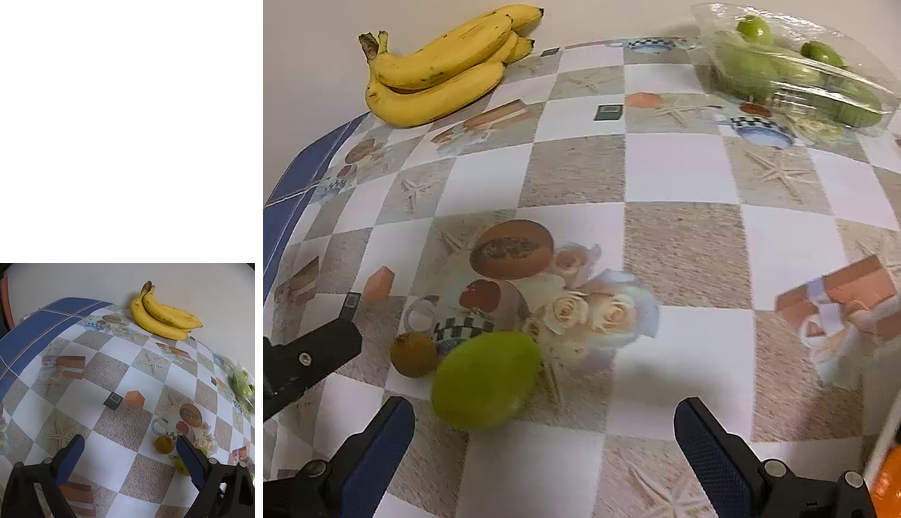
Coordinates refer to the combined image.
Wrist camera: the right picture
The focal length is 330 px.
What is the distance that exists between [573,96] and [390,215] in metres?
0.182

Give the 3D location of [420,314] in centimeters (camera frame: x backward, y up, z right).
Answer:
(-17.8, -3.2, -9.8)

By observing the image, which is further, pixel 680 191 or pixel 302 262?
pixel 302 262

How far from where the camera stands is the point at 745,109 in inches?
8.42

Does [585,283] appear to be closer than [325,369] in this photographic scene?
No

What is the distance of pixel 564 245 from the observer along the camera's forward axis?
0.180 metres

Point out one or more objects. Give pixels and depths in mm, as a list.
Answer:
- chequered worktop [682,263]: 160 mm
- loose green oval fruit [485,379]: 118 mm

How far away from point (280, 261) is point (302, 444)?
0.242m

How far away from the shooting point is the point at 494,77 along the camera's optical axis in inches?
11.10

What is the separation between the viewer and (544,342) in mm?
154

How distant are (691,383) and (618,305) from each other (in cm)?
5.1

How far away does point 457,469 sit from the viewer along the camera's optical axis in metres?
0.127

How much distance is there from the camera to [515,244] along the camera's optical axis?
18.7 centimetres

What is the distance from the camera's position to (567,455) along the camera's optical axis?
124mm

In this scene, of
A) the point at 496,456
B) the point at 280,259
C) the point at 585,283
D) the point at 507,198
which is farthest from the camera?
the point at 280,259

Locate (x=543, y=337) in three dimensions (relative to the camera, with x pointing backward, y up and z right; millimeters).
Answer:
(-156, -38, -19)

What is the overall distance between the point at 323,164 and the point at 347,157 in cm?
8.3

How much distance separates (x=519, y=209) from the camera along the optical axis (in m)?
0.200
